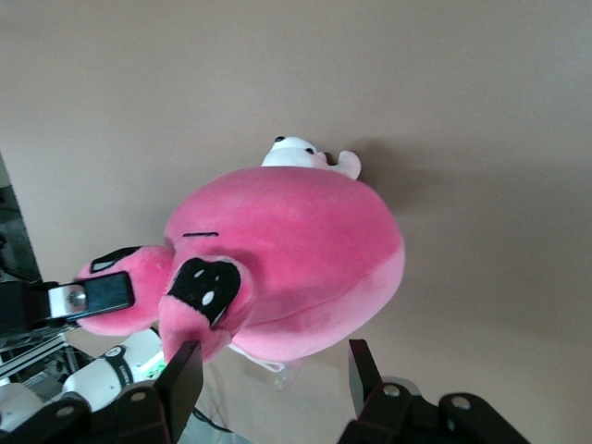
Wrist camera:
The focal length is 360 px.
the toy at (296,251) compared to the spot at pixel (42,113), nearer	the toy at (296,251)
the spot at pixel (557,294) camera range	47.0 centimeters
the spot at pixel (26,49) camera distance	98.2 centimeters
